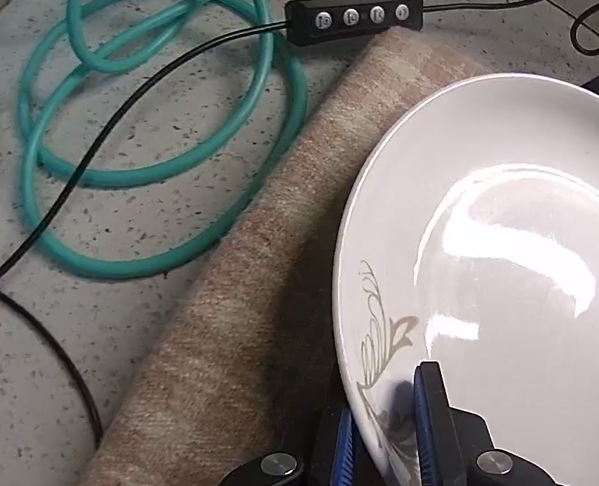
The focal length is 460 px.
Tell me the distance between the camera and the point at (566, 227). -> About 0.154 m.
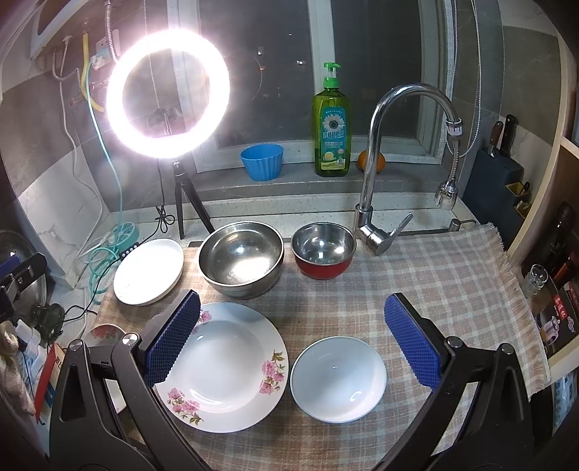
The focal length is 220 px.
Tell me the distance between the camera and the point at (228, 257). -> About 0.389 m.
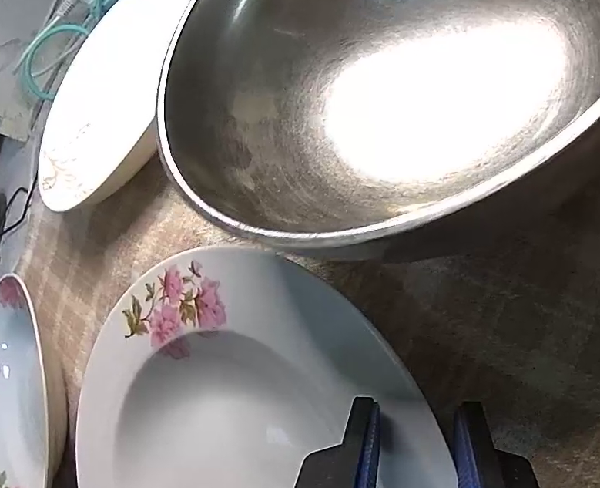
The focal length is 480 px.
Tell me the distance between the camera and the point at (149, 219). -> About 0.246 m.
